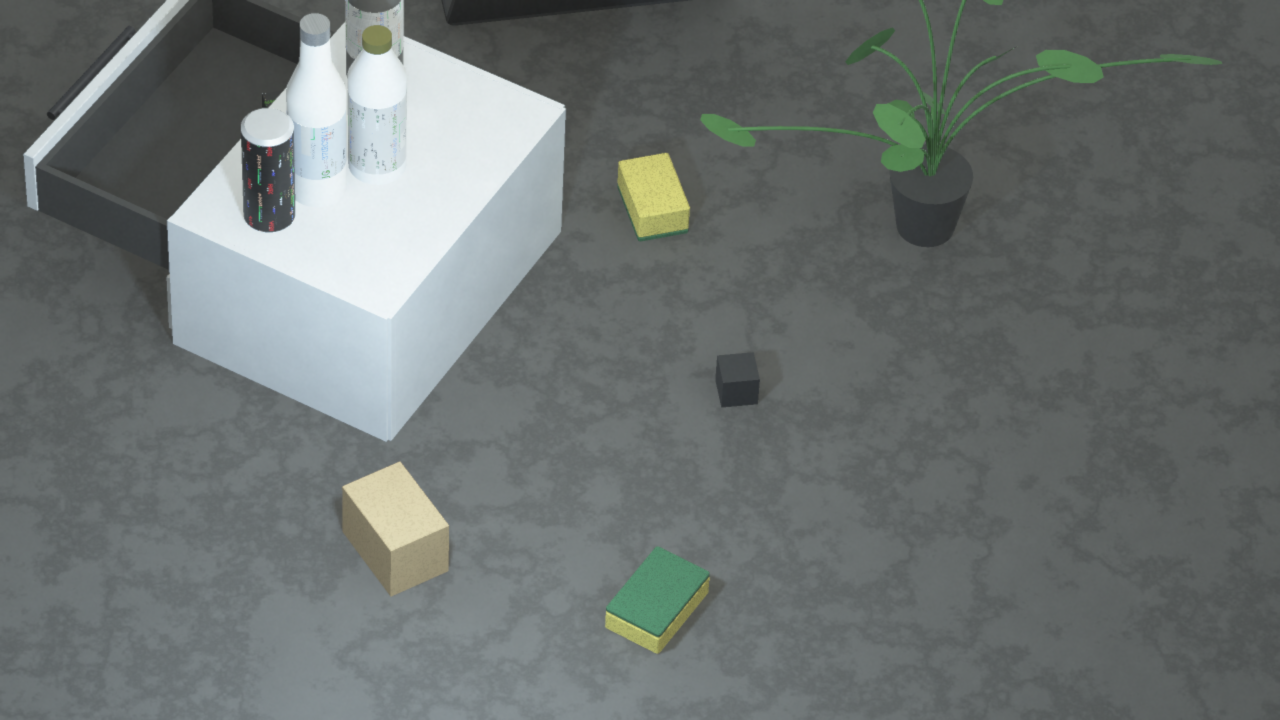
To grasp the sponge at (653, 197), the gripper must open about 0.2 feet.
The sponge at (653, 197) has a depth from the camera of 17.5 feet.
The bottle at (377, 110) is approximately 0.2 feet in width.
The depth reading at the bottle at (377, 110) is 16.5 feet.
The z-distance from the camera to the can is 16.4 feet.
